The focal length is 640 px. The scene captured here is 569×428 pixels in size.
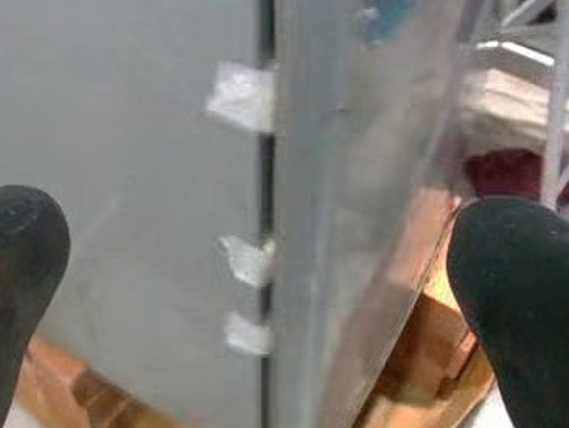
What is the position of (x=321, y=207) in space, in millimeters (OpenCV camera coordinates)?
(19, -4, 360)

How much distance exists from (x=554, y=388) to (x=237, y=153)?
28.6cm

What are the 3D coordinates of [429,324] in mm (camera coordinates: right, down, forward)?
(186, 143, 856)

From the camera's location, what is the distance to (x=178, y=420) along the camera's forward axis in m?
0.675

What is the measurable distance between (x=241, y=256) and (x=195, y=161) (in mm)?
73

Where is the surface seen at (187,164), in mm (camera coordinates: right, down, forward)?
(-61, -31, 388)

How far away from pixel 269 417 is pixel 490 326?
0.491 metres

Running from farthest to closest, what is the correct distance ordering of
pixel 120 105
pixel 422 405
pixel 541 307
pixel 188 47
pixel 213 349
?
pixel 422 405
pixel 213 349
pixel 120 105
pixel 188 47
pixel 541 307

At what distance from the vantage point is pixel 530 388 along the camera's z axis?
86mm

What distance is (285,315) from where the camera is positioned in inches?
17.44

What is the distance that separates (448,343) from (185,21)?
656mm

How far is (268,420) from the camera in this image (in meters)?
0.562

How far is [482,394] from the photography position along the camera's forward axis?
909 mm

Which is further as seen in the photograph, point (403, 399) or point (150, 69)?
point (403, 399)

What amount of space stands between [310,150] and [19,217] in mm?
262

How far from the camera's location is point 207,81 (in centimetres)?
33.2

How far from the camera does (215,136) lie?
1.167ft

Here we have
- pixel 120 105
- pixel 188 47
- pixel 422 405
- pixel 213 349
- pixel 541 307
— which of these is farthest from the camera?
pixel 422 405

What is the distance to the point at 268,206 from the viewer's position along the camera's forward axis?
14.97 inches

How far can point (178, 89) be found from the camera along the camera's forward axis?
0.349 metres

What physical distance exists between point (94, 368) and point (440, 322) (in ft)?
1.438

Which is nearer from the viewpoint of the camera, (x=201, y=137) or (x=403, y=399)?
(x=201, y=137)
